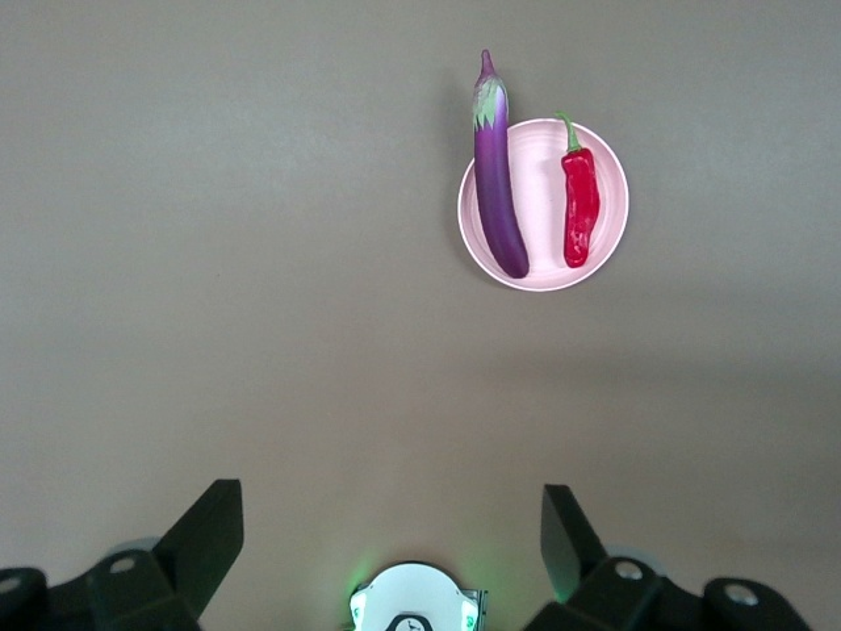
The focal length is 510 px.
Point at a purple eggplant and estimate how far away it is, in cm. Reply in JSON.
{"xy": [497, 216], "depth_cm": 57.5}
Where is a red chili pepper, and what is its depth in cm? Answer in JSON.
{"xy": [580, 164], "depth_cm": 56.8}
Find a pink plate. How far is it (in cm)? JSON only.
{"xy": [535, 141], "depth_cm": 59.4}
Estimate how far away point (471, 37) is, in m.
0.582
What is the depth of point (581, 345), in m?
0.655
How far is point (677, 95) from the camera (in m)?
0.584
